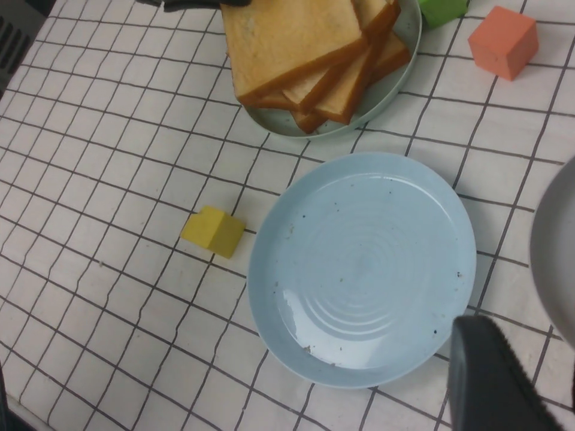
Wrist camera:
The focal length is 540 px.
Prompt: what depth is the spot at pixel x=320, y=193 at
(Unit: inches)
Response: 18.5

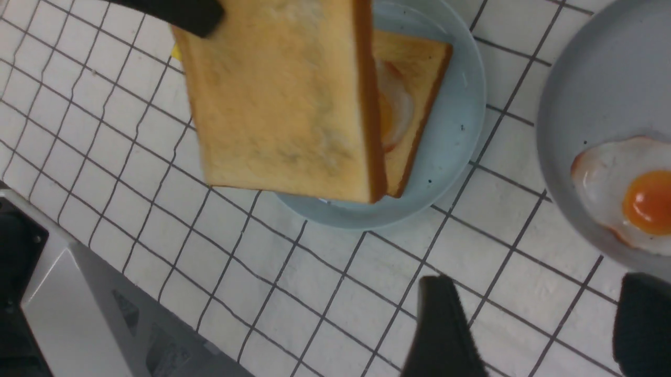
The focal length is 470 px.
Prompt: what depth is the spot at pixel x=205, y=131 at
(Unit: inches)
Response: 11.2

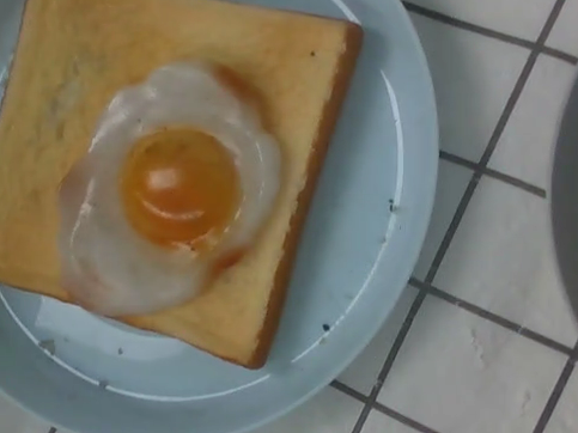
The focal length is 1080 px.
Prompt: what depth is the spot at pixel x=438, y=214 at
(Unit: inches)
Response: 13.7

